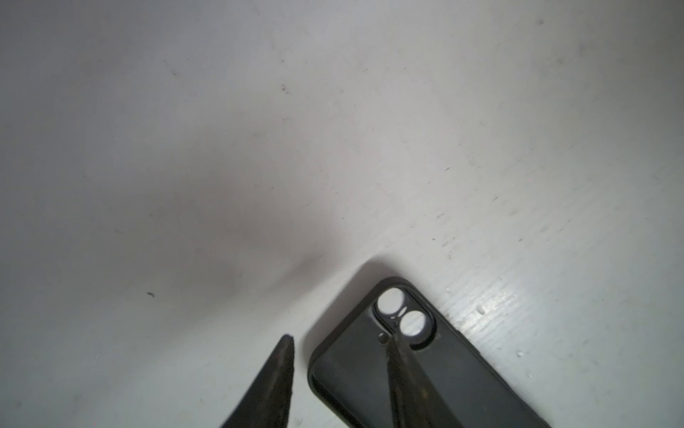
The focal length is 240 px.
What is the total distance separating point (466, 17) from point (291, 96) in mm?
104

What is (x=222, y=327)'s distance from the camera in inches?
5.03

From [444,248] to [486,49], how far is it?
105 mm

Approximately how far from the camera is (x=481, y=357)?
135 mm

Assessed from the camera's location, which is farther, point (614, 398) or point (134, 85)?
point (614, 398)

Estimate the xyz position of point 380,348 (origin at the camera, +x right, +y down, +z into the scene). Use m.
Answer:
(0.022, 0.073, 0.133)

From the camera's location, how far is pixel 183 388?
0.13m

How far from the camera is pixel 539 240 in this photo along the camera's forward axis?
0.449 feet

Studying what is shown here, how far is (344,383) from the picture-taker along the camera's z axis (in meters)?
0.13

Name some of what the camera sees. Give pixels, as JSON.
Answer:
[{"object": "black phone case", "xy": [426, 370]}]

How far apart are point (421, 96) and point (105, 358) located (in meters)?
0.21

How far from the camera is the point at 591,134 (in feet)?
0.45

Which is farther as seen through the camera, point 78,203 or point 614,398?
point 614,398

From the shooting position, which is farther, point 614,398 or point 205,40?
point 614,398

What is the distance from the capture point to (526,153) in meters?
0.14

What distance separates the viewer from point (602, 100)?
13.8 cm

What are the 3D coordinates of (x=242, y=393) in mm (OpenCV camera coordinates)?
(-53, 93, 129)

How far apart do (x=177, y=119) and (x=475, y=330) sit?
193 millimetres
